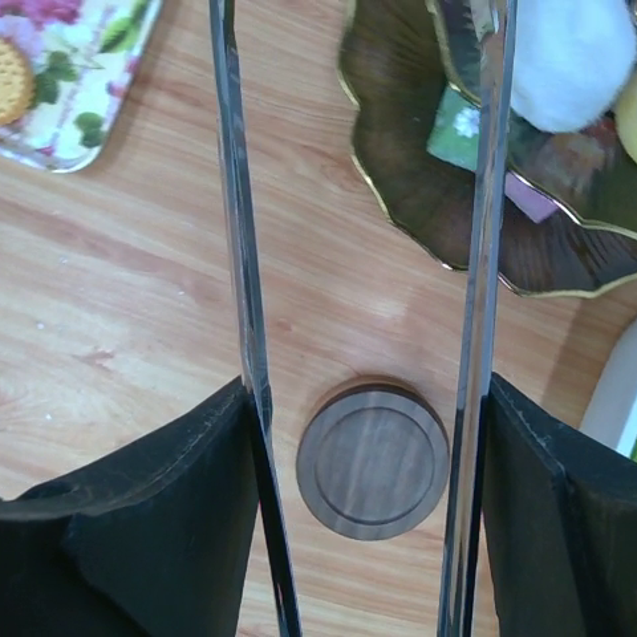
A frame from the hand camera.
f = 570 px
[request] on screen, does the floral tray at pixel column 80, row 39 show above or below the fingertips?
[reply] Above
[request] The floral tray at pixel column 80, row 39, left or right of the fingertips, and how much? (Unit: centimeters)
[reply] 15.8 centimetres to the left
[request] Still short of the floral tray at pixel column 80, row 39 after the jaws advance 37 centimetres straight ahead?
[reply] Nope
